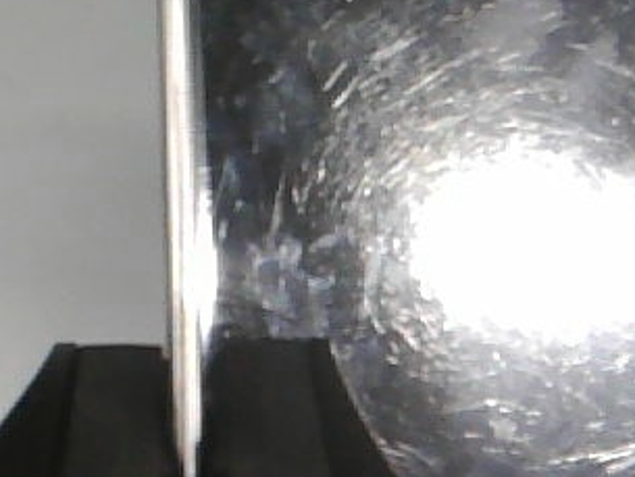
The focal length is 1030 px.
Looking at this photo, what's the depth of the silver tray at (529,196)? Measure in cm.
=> 16.8 cm
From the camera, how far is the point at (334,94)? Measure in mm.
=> 163 mm
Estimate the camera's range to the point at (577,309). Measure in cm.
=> 17.3 cm
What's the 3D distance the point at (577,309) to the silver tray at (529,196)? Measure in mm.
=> 20 mm
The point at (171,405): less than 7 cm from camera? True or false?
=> False
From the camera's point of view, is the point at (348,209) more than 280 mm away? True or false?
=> False
